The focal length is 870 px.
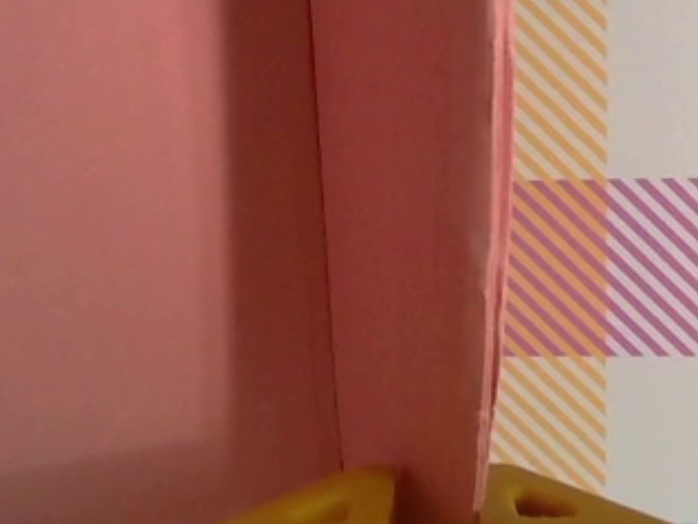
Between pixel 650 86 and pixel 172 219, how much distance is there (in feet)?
1.049

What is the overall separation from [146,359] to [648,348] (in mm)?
334

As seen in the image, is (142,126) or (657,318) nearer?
(142,126)

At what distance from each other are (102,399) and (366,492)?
2.53 inches

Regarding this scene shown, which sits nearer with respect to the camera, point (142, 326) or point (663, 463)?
point (142, 326)

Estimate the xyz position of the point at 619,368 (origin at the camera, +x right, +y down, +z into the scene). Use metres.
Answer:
(0.133, 0.052, 0.421)

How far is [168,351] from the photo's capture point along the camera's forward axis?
0.437ft

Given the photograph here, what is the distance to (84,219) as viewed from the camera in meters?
0.127

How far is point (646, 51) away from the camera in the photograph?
15.22 inches

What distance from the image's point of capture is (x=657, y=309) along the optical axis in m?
0.412

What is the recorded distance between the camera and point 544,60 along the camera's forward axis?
0.394 m

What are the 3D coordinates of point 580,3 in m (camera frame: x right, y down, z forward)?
(0.107, -0.120, 0.386)

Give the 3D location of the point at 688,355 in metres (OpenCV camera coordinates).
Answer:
(0.165, 0.046, 0.414)

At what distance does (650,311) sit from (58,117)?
348mm

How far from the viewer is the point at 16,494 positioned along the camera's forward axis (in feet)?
0.461

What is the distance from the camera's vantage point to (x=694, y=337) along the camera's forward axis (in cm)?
41.2

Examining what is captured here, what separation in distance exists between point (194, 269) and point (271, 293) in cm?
1.2

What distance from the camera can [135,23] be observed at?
0.119 m

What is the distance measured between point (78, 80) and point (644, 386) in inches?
14.23

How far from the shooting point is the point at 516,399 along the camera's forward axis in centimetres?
43.2
